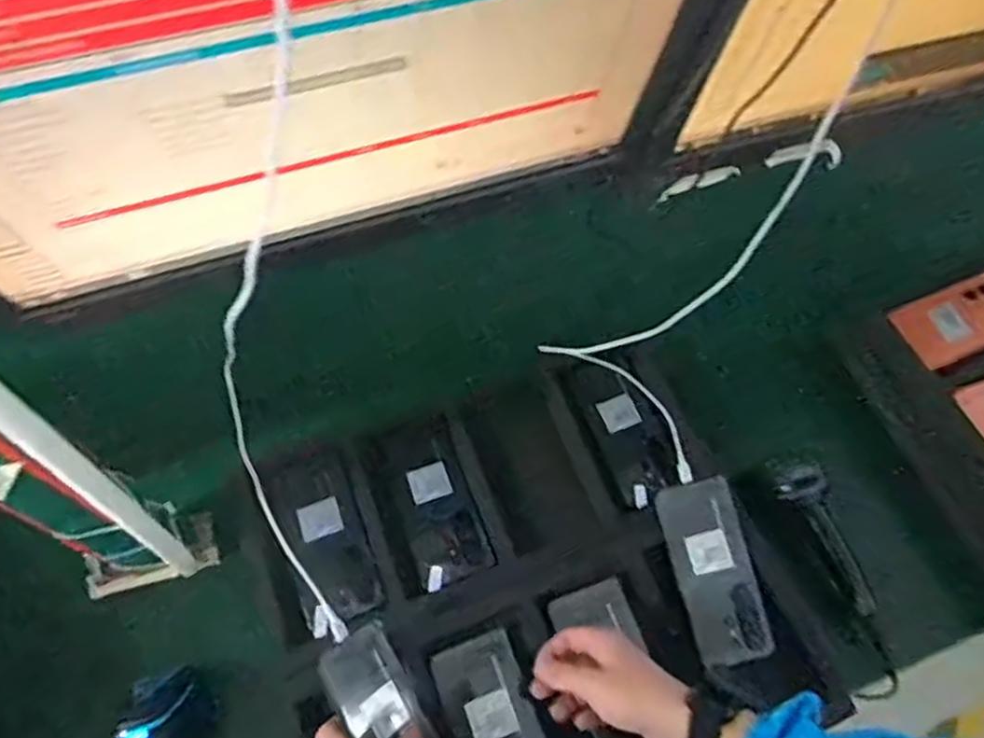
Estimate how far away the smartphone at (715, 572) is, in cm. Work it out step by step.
Opposite edges: (689, 483), (742, 664)
True span across the view ≈ 18.1 cm
Span in the image = √((742 − 689)² + (664 − 483)²) = 189 px
Focal length ≈ 740 px
Depth = focal length × true span ÷ span in the image = 740 × 18.1 ÷ 189 = 70.9 cm
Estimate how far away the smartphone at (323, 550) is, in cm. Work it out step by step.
Opposite edges: (306, 459), (352, 624)
True span across the view ≈ 17.4 cm
Span in the image = √((352 − 306)² + (624 − 459)²) = 171 px
Depth = focal length × true span ÷ span in the image = 740 × 17.4 ÷ 171 = 75.3 cm
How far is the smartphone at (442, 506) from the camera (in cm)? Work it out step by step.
Opposite edges: (400, 429), (460, 580)
True span across the view ≈ 17.2 cm
Span in the image = √((460 − 400)² + (580 − 429)²) = 162 px
Depth = focal length × true span ÷ span in the image = 740 × 17.2 ÷ 162 = 78.6 cm
